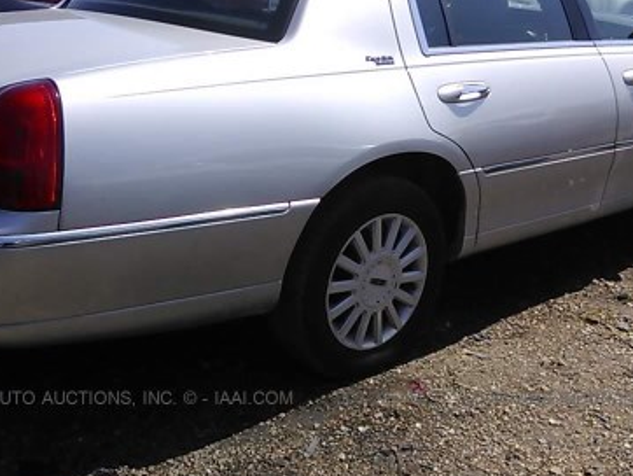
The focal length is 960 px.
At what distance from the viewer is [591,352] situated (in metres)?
3.79

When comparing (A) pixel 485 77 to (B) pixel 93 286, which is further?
(A) pixel 485 77

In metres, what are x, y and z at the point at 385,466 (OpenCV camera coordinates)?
(0.21, 0.70, 2.97)

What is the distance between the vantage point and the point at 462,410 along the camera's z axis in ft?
10.9

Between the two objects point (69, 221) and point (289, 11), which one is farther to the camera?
point (289, 11)

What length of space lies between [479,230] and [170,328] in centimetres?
134

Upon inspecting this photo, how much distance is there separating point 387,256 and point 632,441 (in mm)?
1015

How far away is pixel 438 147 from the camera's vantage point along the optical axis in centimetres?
336

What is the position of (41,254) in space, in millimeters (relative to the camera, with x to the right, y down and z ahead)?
(-742, 44, 2593)

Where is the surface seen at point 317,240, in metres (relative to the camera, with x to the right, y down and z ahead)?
(0.00, 0.01, 3.14)

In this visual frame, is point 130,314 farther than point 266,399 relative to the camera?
No

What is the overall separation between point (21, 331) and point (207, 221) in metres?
0.60

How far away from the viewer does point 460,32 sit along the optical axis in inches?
141

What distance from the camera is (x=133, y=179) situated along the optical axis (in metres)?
2.68

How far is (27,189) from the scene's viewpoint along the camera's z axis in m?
2.58

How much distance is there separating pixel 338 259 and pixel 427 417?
0.61 m

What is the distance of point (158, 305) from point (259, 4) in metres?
1.13

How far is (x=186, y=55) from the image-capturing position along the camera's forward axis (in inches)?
115

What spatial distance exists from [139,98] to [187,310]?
66 cm

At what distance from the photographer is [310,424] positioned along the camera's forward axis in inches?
125

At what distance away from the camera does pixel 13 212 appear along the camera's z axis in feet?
8.49
